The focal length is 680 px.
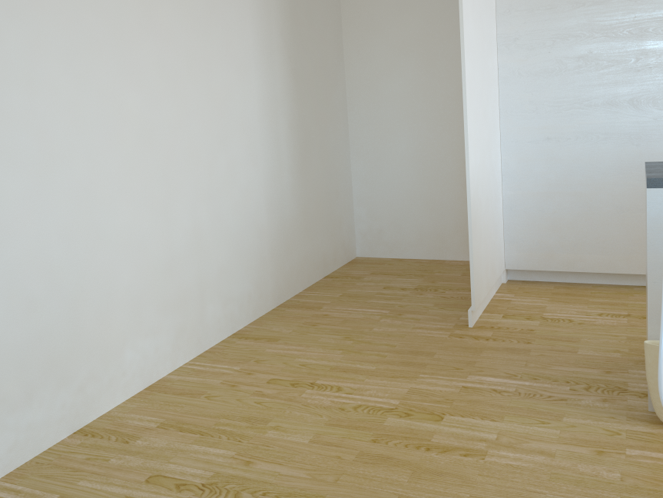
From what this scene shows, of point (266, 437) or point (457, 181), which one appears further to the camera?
point (457, 181)

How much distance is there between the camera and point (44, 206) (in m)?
2.76

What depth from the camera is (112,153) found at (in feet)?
10.2

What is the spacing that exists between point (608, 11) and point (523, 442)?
2.83 metres

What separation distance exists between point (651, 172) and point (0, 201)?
2.58m

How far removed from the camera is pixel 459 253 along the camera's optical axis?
550cm

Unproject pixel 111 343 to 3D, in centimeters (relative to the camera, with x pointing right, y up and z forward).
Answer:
(-101, -43, 316)

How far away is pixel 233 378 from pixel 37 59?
1742mm

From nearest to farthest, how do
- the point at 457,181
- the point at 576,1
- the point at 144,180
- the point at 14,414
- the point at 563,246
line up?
the point at 14,414, the point at 144,180, the point at 576,1, the point at 563,246, the point at 457,181

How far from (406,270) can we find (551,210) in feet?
4.10

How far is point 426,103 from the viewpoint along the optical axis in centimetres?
533

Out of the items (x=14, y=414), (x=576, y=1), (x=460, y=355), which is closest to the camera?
(x=14, y=414)

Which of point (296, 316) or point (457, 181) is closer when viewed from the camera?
point (296, 316)

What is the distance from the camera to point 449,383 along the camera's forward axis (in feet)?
10.6

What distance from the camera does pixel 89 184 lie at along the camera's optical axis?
2.98 meters

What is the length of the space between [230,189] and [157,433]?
1.58 m

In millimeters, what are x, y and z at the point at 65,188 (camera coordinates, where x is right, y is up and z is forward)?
(-1126, 255, 2858)

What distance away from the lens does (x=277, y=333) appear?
4067 mm

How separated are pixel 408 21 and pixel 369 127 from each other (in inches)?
35.2

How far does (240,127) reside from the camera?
13.4 ft

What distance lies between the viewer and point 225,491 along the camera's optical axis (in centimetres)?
246

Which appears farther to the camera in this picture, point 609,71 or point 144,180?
point 609,71

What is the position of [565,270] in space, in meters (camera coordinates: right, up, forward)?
(1.56, -0.14, 4.60)
